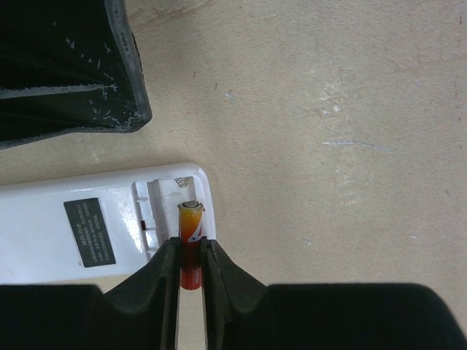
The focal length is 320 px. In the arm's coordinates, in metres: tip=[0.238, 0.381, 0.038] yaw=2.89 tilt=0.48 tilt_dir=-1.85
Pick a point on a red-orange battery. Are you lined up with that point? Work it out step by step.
Red-orange battery: pixel (190, 208)
Going straight down, the gripper lands at: (191, 235)
Gap right in the image ≈ 0.000 m
Gap up in the image ≈ 0.017 m
Image right, in the arm's axes = (cos(yaw), sin(yaw)) = (cos(2.89), sin(2.89)) = (-0.969, 0.249)
Image up, in the arm's axes = (-sin(yaw), cos(yaw)) = (-0.249, -0.969)
Move = gap right × image right + gap up × image up = 0.000 × (-0.969, 0.249) + 0.017 × (-0.249, -0.969) = (-0.004, -0.016) m
New position = tip + move = (0.238, 0.381) + (-0.004, -0.016) = (0.234, 0.365) m
Distance to move = √((-0.004)² + (-0.016)²) = 0.016 m
Lined up (within 0.02 m)? 0.016 < 0.02, so yes
